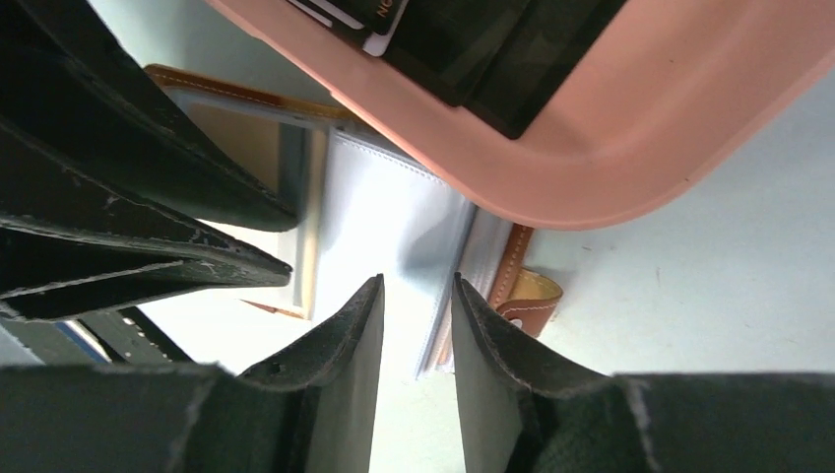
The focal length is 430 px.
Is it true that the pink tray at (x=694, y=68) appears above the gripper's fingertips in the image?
yes
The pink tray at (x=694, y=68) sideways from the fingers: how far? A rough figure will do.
right: 8 centimetres
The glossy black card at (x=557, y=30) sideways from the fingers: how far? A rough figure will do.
right: 4 centimetres
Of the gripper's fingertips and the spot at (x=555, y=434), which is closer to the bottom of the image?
the spot at (x=555, y=434)
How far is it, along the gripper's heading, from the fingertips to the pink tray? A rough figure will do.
3 centimetres
